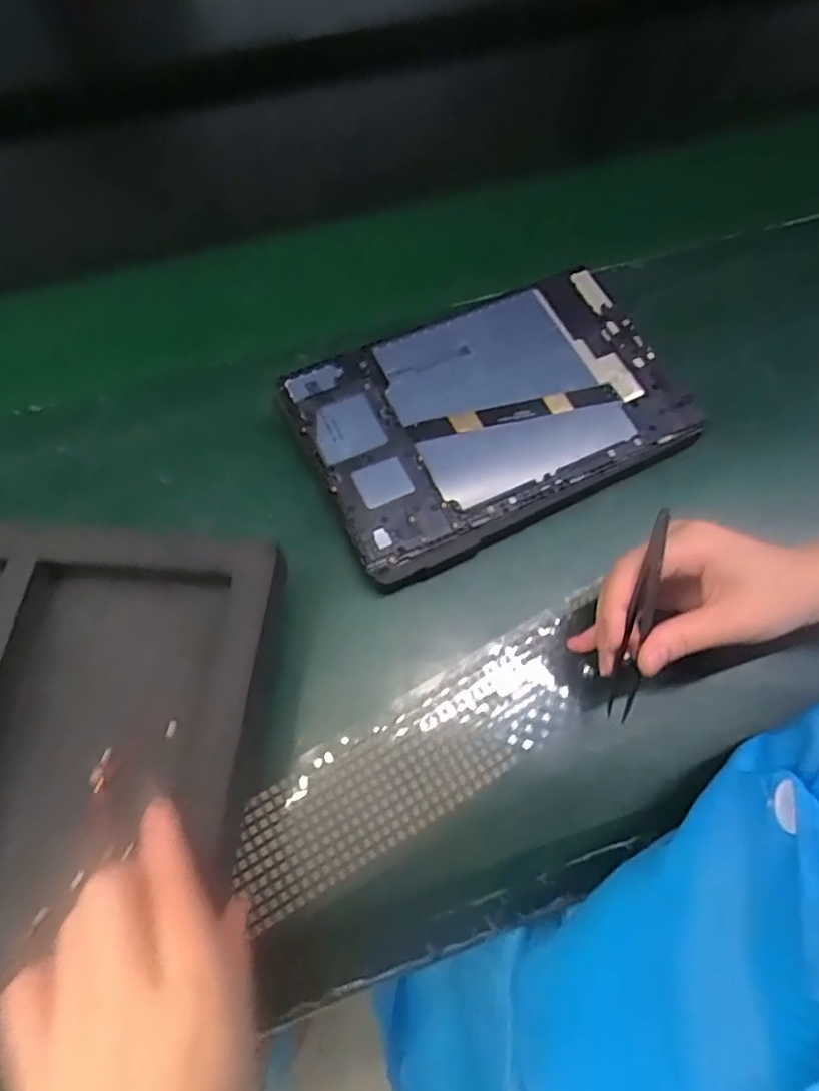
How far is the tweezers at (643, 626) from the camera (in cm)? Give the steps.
Edge pixels: (669, 513), (621, 720)
Real size parallel to the image plane ~ 11.0 cm
Apparent size = sqrt((669 - 621)**2 + (720 - 513)**2) = 212 px
Focal length ~ 610 px
Depth = focal length * real size / apparent size = 610 * 11.0 / 212 = 31.7 cm
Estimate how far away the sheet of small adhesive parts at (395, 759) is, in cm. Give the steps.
Edge pixels: (236, 891), (588, 663)
Real size parallel to the image plane ~ 23.0 cm
Apparent size = sqrt((588 - 236)**2 + (891 - 663)**2) = 419 px
Depth = focal length * real size / apparent size = 610 * 23.0 / 419 = 33.5 cm
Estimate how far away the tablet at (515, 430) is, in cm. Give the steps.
Edge pixels: (326, 490), (640, 335)
Real size parallel to the image plane ~ 22.6 cm
Apparent size = sqrt((640 - 326)**2 + (490 - 335)**2) = 350 px
Depth = focal length * real size / apparent size = 610 * 22.6 / 350 = 39.4 cm
